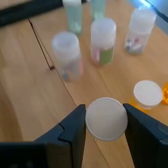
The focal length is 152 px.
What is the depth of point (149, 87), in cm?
14.2
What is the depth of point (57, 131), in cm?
6.6
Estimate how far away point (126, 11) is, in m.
0.285
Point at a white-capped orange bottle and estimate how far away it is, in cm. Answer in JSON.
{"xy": [107, 118], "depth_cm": 9.0}
